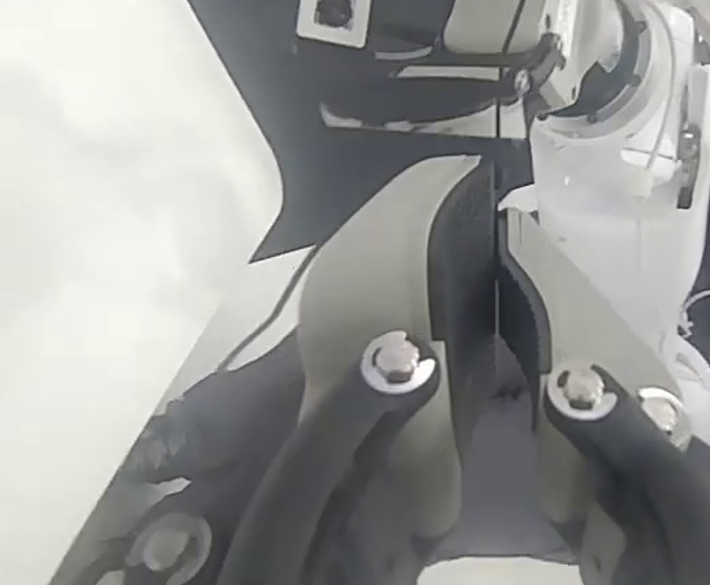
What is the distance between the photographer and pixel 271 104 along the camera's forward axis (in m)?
0.801

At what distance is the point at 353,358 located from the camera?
0.103 metres

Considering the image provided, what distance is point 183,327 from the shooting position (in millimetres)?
461

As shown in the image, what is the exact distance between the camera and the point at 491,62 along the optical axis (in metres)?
0.220

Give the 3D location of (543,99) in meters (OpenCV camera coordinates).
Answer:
(0.072, -0.075, 0.241)

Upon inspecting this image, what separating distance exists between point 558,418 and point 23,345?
0.332 meters

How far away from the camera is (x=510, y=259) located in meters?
0.113

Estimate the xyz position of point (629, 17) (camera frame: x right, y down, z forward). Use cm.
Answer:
(12.3, -12.5, 26.9)

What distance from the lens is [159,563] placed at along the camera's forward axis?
8.0 centimetres

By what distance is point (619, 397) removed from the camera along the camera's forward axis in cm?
8.3

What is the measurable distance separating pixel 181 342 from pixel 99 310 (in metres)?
0.066

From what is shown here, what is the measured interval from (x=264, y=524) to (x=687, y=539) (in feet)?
0.150

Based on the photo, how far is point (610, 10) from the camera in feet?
0.817

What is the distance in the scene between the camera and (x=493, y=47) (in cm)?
22.0

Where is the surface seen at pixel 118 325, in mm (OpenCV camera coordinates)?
(-134, 18, 413)

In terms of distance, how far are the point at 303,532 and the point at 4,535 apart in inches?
11.99

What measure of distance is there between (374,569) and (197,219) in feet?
1.428
